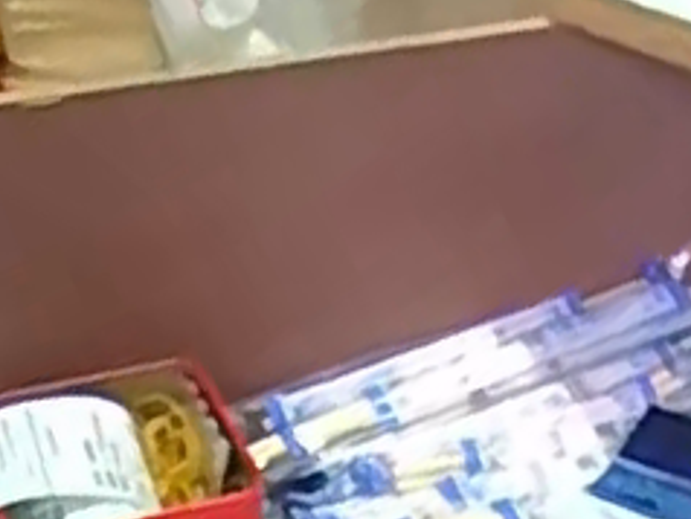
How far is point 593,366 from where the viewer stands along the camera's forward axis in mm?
698

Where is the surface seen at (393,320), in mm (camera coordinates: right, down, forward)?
(21, 27, 730)

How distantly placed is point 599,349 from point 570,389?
0.03m

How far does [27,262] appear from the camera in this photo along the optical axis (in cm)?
64.5

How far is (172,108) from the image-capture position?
604 mm

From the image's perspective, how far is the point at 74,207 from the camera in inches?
24.83

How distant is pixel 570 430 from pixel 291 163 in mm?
160

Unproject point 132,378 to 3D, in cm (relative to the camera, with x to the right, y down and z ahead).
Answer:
(-8.7, 4.9, 66.3)

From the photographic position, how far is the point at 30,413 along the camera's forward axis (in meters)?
0.61

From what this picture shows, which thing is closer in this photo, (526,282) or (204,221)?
(204,221)

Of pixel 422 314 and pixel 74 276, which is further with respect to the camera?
pixel 422 314

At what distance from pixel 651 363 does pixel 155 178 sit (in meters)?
0.23

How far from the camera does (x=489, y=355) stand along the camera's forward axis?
69.9cm

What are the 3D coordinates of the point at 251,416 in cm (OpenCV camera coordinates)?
(-3.9, 6.5, 67.6)

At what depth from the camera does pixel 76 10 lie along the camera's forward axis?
5.762ft

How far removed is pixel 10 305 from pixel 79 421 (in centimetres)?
7.5

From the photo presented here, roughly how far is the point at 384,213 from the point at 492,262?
0.06m

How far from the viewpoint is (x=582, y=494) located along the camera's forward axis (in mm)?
649

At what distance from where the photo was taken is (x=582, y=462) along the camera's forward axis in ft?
2.18

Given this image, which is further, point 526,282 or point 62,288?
point 526,282

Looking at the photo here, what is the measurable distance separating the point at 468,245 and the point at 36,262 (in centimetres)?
19.1
